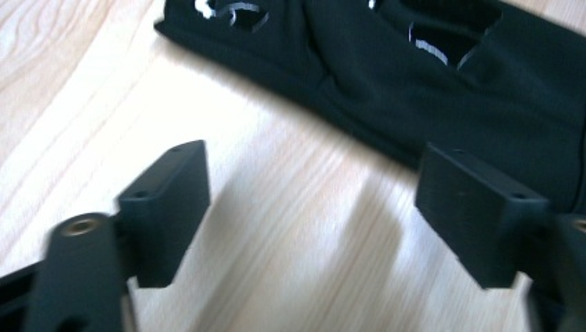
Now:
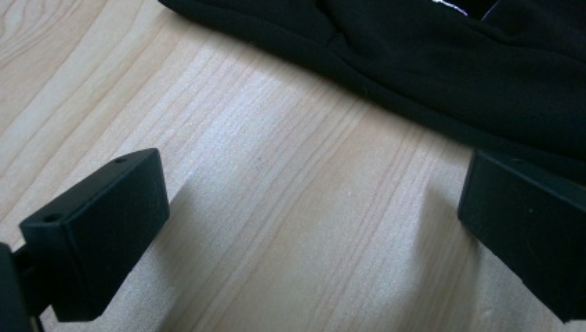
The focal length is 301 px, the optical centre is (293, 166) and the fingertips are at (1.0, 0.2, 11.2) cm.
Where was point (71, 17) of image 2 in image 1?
[66, 39]
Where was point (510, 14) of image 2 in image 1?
[485, 63]
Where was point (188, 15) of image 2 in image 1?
[186, 45]
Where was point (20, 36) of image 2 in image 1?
[15, 58]
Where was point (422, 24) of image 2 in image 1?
[405, 68]
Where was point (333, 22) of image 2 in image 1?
[324, 64]
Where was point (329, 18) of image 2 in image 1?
[320, 59]
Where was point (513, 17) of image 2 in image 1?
[487, 66]
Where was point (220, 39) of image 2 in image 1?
[216, 67]
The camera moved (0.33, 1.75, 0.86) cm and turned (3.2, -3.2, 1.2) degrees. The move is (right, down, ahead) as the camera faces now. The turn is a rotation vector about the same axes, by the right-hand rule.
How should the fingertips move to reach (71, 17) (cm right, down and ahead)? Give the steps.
In image 1: (66, 39)
Lens distortion: small
Corrected for the turn = (66, 39) rotated by (-3.2, 3.2, -1.2) degrees = (93, 67)
Shift in y = 67 - 17 = 50 px
Pixels from centre = 67 - 166 = -99 px
Depth = (focal length × move down - pixels from centre × move ahead) / shift = (301 × 1.75 - (-99) × 0.86) / 50 = (526.75 - (-85.14)) / 50 = 611.89 / 50 = 12.2 cm
Right of the camera = (x - centre x) × depth / focal length = (71 - 293) × 12.2 / 301 = -9.0 cm
Down from the camera = (y - centre y) × depth / focal length = (17 - 166) × 12.2 / 301 = -6.0 cm
Offset = (right, down, depth) - fingertips = (-9.0, -6.0, 12.2) - (1.0, 0.2, 11.2) = (-10.0, -6.2, 1.0) cm
Is that point where the fingertips would close? no
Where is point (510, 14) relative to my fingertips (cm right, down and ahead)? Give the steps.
In image 1: (485, 63)
Lens distortion: small
Corrected for the turn = (485, 63) rotated by (-3.2, 3.2, -1.2) degrees = (504, 74)
Shift in y = 74 - 14 = 60 px
Pixels from centre = 74 - 166 = -92 px
Depth = (focal length × move down - pixels from centre × move ahead) / shift = (301 × 1.75 - (-92) × 0.86) / 60 = (526.75 - (-79.12)) / 60 = 605.87 / 60 = 10.1 cm
Right of the camera ≈ 7.4 cm
Down from the camera ≈ -5.2 cm
Offset = (right, down, depth) - fingertips = (7.4, -5.2, 10.1) - (1.0, 0.2, 11.2) = (6.4, -5.4, -1.1) cm
Is that point where the fingertips would close? no
